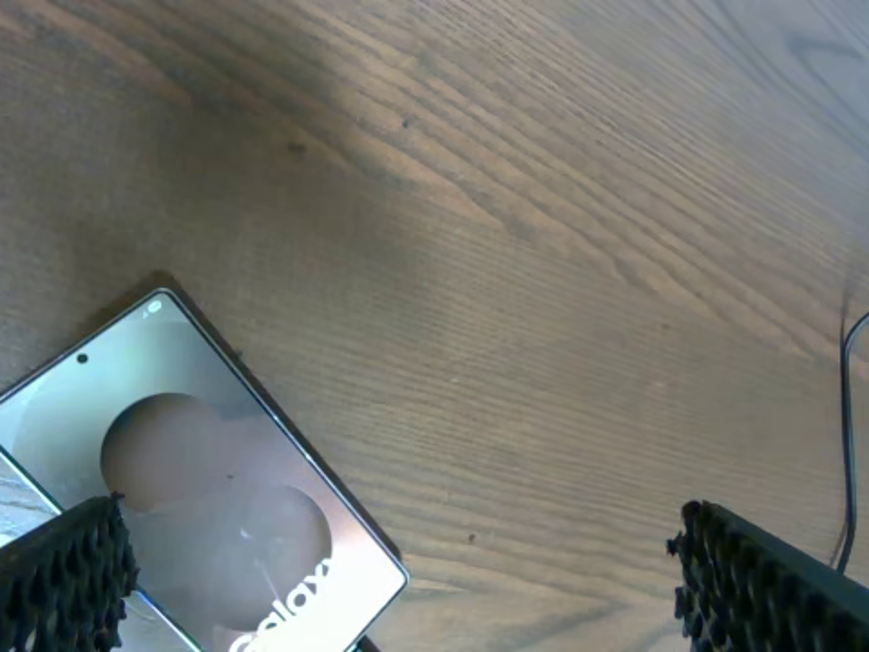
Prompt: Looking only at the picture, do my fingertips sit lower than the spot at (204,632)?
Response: No.

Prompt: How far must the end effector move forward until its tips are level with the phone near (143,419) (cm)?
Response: 11.4 cm.

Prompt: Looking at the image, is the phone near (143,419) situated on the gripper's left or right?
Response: Left.

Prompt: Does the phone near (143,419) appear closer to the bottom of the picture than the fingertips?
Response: No.

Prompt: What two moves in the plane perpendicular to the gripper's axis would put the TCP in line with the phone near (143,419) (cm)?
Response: Left by 10.4 cm, then down by 5.8 cm.

